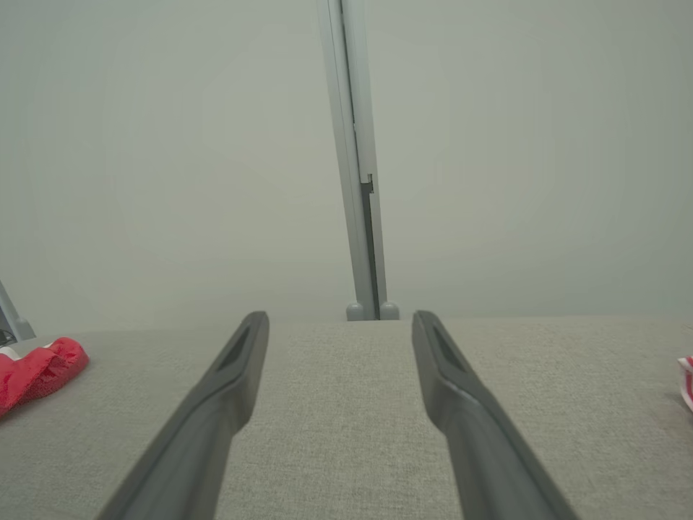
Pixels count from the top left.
point <546, 223> camera range = 0.650m
point <393, 306> to point <291, 332> straight line = 0.369m
camera-to-point <650, 35> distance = 0.536m
point <342, 260> camera range = 0.743m
distance camera to point <388, 379> = 0.305m
point <393, 306> camera distance = 0.758m
camera-to-point <605, 26> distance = 0.543m
